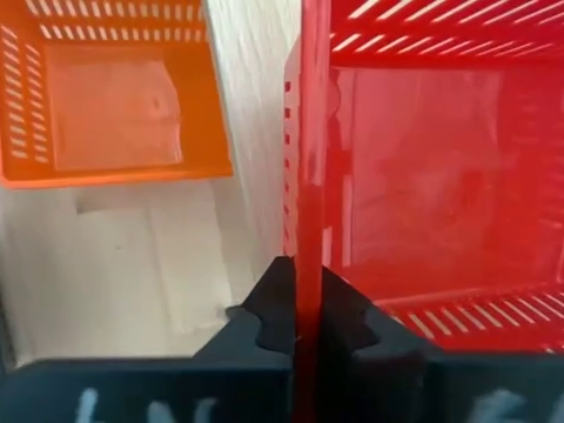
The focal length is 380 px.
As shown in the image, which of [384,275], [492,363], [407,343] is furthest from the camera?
[384,275]

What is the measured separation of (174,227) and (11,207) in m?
0.108

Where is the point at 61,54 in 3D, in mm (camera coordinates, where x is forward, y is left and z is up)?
(250, 151, 108)

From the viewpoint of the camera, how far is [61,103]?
0.250 metres

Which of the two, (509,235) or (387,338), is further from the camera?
(509,235)

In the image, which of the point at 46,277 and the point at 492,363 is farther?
the point at 46,277

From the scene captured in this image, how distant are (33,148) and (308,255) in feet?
0.738

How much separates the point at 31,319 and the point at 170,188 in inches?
5.09

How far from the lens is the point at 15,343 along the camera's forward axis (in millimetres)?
243

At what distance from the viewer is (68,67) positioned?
251mm

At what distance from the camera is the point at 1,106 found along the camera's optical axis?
19.8cm

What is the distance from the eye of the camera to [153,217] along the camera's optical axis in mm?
268

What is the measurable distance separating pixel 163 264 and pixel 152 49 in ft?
0.510

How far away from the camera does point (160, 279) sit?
272 mm

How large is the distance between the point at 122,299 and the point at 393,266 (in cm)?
18.5

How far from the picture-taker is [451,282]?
209 mm

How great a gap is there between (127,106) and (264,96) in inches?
6.11

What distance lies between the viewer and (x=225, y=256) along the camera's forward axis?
11.22 inches

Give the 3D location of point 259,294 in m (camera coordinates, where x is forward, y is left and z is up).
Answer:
(0.079, 0.005, -0.017)

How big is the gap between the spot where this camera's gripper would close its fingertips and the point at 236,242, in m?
0.182

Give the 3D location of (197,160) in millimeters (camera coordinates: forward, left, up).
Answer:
(277, 62, 38)

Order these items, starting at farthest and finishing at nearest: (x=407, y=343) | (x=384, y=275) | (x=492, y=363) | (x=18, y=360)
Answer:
(x=18, y=360) > (x=384, y=275) > (x=407, y=343) > (x=492, y=363)

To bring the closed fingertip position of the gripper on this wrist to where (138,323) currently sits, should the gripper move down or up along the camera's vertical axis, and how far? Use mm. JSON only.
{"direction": "down", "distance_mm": 62}

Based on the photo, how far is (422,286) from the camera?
0.674ft

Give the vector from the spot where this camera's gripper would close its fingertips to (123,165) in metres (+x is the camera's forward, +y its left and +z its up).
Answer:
(0.153, 0.115, 0.052)

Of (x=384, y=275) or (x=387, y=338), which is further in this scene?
(x=384, y=275)

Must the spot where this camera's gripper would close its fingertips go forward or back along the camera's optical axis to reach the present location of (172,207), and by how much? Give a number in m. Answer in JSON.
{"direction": "forward", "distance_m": 0.163}
